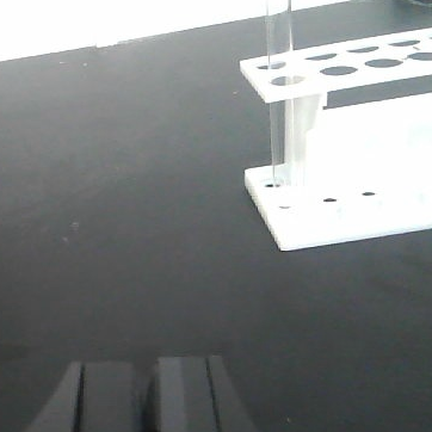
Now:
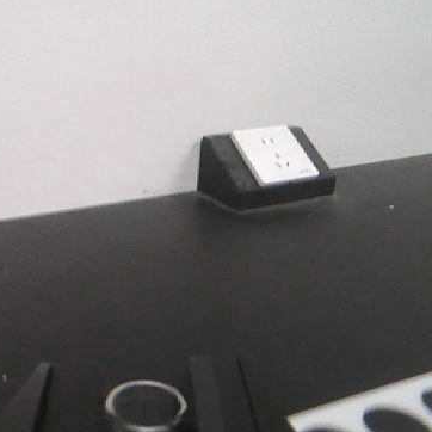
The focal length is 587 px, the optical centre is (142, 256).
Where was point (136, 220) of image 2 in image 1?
[336, 13]
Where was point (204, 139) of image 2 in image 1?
out of view
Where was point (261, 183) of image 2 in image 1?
out of view
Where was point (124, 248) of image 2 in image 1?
[322, 31]
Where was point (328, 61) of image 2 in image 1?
out of view
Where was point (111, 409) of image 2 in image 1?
on the gripper
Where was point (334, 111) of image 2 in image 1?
out of view
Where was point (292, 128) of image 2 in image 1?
out of view
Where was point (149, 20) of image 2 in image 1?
out of view
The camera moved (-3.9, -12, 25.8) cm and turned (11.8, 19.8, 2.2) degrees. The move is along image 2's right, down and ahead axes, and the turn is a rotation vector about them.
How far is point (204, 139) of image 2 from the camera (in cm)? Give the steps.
In image 1: out of view, so can't triangulate
Depth by eye ~ 72.0 cm
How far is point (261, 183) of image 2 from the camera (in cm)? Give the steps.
In image 1: out of view, so can't triangulate
Depth by eye ~ 68.1 cm
